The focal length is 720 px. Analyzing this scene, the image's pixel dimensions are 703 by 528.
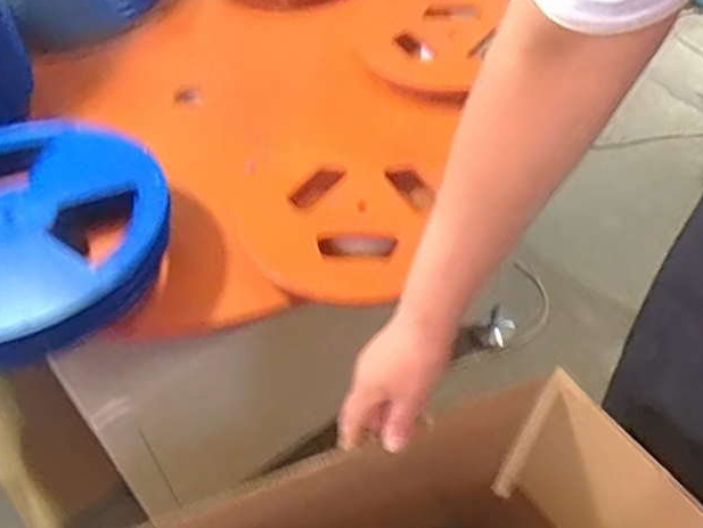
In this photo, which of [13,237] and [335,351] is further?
[335,351]

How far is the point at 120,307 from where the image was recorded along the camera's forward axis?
706mm

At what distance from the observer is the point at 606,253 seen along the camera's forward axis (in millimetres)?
1648

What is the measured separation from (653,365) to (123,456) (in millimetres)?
565

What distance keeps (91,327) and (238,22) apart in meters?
0.63

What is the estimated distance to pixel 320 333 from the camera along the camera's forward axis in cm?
88.2

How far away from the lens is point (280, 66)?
111.1cm

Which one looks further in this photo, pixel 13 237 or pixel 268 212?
pixel 268 212

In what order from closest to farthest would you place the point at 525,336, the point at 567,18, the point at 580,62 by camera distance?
the point at 567,18 → the point at 580,62 → the point at 525,336

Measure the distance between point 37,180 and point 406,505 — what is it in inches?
20.62

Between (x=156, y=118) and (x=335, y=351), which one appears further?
(x=156, y=118)

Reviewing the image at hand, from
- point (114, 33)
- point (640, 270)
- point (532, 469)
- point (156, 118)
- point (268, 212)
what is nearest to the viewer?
point (532, 469)

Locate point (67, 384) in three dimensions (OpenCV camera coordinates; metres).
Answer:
(-0.292, 0.125, 0.739)

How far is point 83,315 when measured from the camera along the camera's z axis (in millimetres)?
666

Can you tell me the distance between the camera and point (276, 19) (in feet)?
3.76

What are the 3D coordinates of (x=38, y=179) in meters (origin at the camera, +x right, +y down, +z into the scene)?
(-0.336, -0.089, 0.786)

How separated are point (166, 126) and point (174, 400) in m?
0.41

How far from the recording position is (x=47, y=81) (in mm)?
1072

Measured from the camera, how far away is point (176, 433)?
2.720ft

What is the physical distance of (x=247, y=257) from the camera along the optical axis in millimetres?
748

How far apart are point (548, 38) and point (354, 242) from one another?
1.341ft

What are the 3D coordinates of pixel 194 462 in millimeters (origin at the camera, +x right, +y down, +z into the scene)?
(-189, 238, 853)

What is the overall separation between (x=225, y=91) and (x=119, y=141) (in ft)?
0.93
